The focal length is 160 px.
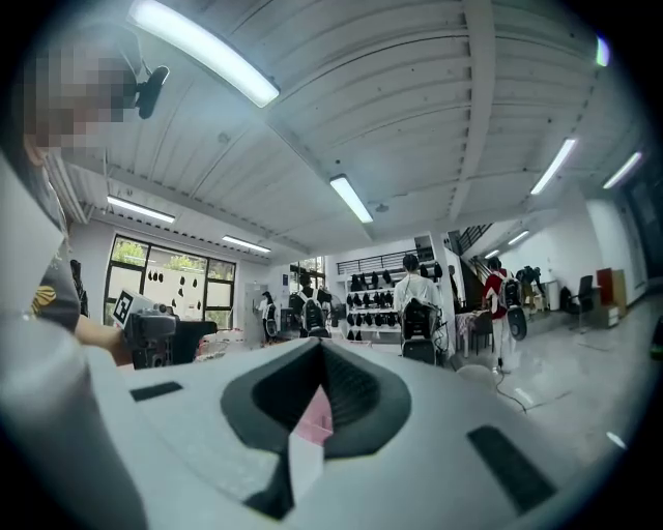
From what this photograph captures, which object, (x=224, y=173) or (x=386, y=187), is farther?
(x=386, y=187)

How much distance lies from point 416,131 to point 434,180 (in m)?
0.98

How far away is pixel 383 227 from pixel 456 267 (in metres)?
2.97

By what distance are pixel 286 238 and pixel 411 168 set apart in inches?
121.97

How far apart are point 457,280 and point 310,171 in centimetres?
511.8

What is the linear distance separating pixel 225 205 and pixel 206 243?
6.947 ft

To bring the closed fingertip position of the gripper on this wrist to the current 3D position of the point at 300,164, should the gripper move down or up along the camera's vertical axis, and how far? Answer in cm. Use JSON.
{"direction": "up", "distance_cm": 110.3}

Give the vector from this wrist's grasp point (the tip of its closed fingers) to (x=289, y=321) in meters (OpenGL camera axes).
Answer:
(-1.333, -2.188, -5.709)

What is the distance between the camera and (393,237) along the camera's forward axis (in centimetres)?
357.4

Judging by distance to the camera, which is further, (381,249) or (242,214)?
(381,249)

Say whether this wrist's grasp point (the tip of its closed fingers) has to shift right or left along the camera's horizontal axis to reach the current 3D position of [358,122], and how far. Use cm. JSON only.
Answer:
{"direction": "right", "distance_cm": 35.2}

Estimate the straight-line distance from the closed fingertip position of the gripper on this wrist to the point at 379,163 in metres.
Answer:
2.21

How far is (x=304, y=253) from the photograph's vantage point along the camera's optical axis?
14.717 ft

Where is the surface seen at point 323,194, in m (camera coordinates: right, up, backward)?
(-0.005, 1.087, -2.315)

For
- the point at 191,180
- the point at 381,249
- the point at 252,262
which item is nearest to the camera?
the point at 191,180

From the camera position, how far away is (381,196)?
7.815 ft

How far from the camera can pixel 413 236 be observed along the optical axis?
3.37m

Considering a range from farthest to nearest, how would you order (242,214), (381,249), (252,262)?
1. (381,249)
2. (252,262)
3. (242,214)

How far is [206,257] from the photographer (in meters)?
3.93

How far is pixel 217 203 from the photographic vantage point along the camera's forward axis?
2.28 m

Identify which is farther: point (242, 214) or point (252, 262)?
point (252, 262)

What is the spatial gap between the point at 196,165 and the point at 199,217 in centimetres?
151.2

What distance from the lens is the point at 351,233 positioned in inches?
148.32

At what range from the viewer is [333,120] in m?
1.20

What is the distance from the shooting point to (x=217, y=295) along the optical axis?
13.238 feet

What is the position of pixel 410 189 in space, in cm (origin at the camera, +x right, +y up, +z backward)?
(138.9, 118.7, -218.9)

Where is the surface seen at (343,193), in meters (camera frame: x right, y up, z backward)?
(0.234, 0.858, -1.790)
